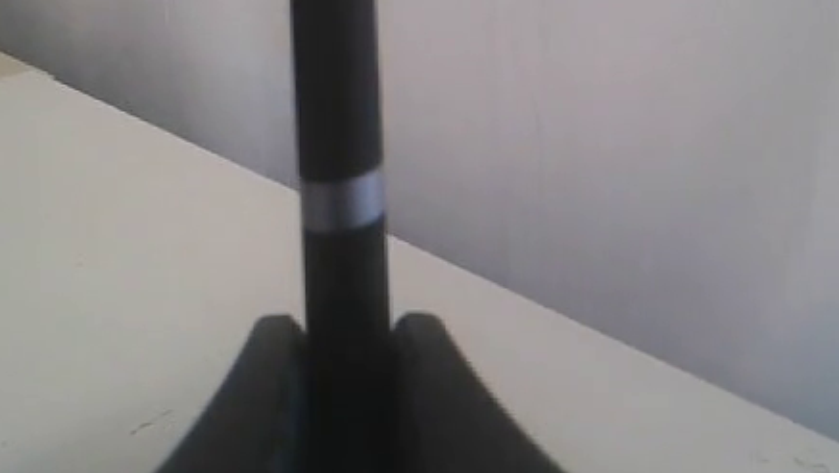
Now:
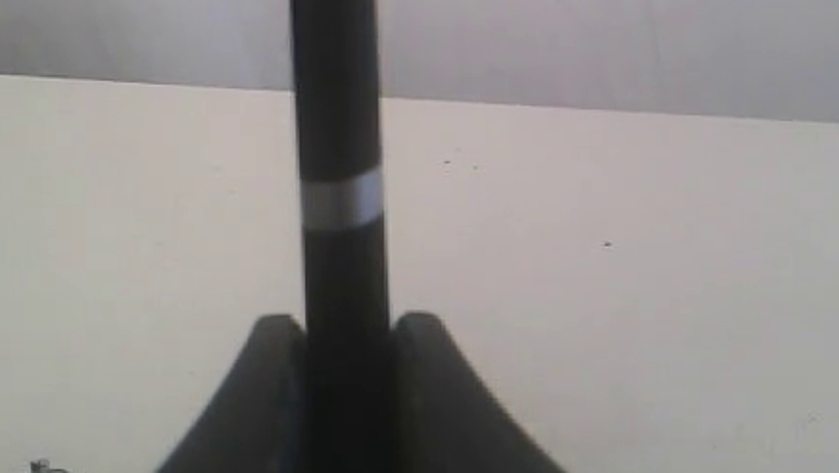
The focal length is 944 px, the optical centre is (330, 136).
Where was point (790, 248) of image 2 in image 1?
hidden
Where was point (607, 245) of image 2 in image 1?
hidden
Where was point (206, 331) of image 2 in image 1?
[63, 346]
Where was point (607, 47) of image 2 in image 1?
[508, 220]
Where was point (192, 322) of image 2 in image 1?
[60, 336]
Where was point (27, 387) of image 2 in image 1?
out of view
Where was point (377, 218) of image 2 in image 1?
moved
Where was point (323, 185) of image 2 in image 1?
moved
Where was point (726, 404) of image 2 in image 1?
out of view
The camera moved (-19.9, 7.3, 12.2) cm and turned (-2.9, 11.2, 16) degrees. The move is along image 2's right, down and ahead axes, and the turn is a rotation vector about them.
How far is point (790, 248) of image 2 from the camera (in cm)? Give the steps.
In image 1: hidden, so can't triangulate
Depth ≈ 45.5 cm
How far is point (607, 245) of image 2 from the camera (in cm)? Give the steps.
In image 1: hidden, so can't triangulate
Depth ≈ 49.0 cm
